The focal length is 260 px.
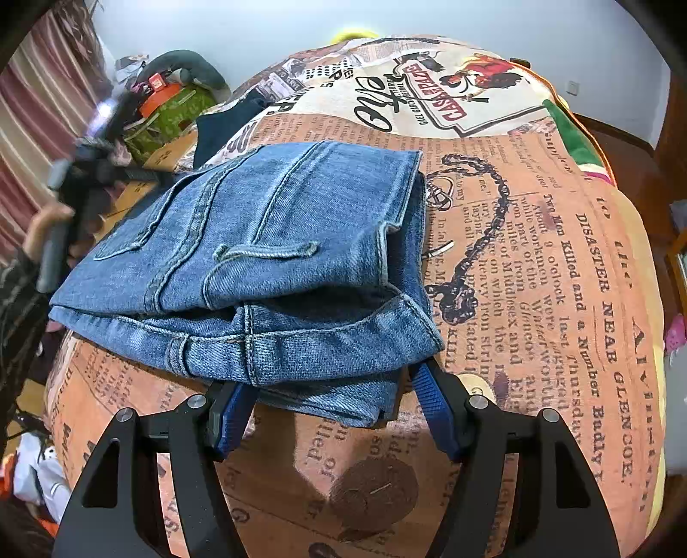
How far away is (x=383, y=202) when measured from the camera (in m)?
0.131

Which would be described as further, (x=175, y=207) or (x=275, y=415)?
(x=175, y=207)

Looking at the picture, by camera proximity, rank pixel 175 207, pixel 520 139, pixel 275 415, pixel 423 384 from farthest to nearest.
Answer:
pixel 520 139
pixel 175 207
pixel 275 415
pixel 423 384

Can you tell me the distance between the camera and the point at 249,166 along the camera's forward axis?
0.475ft

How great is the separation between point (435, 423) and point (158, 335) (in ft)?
0.404

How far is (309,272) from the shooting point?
0.312 feet

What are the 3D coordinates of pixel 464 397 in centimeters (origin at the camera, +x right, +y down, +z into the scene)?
(4.2, 3.6, 7.4)

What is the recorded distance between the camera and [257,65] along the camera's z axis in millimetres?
1154

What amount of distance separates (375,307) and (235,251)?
0.063 m

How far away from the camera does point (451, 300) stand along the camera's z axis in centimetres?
15.6

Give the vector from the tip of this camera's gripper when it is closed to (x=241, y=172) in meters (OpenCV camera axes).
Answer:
(-0.057, -0.104, 0.012)

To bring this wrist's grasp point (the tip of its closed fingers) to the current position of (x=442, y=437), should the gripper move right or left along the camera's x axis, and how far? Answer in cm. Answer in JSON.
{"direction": "right", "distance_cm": 3.2}

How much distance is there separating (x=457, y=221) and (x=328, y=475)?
0.642ft

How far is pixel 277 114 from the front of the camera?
32.0 cm

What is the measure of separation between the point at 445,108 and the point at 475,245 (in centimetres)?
29.1

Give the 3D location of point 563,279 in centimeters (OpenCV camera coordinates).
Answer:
(14.2, -0.4, 12.0)

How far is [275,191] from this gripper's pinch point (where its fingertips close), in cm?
9.1

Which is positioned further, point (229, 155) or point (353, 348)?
point (229, 155)

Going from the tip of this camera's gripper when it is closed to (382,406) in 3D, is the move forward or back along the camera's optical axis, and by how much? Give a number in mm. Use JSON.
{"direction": "back", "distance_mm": 25}

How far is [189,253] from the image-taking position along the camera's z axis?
0.114 m

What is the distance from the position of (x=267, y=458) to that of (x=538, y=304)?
167 mm

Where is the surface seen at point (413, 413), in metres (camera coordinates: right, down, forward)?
(0.036, 0.059, 0.109)

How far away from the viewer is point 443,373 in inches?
3.47

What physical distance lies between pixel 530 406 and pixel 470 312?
0.069 meters

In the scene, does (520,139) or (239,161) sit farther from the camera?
(520,139)

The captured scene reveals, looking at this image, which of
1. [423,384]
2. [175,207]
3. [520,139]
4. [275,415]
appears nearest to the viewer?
[423,384]

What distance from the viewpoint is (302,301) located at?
0.340 feet
